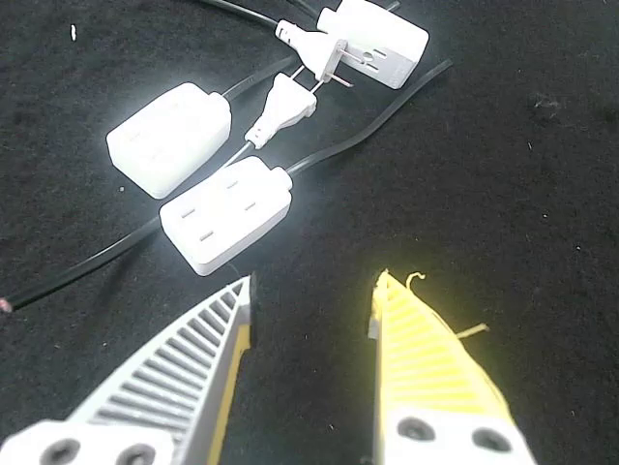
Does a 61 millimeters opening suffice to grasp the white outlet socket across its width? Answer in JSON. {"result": true}
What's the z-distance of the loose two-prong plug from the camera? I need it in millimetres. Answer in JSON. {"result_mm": 225}
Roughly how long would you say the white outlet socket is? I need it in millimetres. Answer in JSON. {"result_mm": 57}
